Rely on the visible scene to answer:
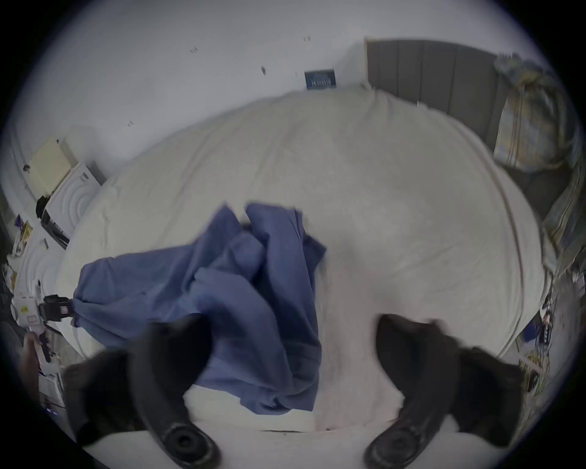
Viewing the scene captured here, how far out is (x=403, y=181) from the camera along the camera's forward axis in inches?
9.38

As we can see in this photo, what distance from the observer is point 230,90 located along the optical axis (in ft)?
2.402

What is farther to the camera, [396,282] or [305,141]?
[305,141]

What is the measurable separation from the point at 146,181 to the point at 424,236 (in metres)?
0.722

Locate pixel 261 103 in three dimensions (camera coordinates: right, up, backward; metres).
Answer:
(-0.178, 0.733, -0.785)

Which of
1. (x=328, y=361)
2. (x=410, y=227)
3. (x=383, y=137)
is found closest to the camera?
(x=328, y=361)

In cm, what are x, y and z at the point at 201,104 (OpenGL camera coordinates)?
(-55.2, 78.7, -75.6)

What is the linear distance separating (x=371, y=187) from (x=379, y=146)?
140mm

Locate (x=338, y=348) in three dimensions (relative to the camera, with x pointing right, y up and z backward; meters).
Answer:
(0.043, -0.108, -0.139)

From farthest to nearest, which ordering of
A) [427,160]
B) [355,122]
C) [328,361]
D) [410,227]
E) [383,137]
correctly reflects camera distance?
[355,122], [383,137], [427,160], [410,227], [328,361]

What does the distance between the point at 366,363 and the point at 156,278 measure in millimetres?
300

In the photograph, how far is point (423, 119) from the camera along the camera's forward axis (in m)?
0.373

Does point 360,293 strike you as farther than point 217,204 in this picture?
No

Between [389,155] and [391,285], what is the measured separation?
252 millimetres

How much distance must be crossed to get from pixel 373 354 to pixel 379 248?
0.117m

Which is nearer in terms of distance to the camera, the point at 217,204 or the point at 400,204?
the point at 400,204

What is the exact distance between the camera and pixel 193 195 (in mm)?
308

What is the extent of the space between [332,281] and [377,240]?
7.6 centimetres

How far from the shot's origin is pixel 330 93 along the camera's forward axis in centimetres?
71.1

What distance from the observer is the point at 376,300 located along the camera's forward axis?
0.514ft

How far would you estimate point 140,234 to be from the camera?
276mm

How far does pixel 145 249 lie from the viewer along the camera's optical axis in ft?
0.822

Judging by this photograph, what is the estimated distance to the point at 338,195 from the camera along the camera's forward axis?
0.244 meters
